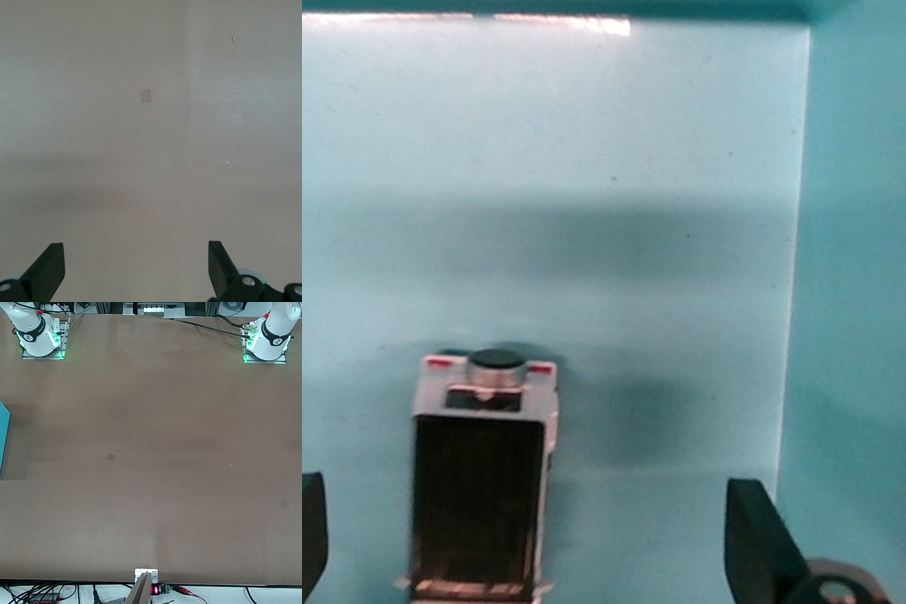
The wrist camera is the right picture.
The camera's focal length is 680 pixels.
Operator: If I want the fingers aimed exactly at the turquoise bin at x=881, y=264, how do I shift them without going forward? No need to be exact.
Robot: 104 mm to the right; 50 mm up
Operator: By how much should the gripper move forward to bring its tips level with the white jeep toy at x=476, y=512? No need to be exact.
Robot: 55 mm
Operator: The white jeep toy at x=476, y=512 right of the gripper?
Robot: nope
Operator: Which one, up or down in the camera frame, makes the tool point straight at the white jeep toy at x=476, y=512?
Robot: down
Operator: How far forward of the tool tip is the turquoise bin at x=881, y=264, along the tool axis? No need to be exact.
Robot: 47 mm
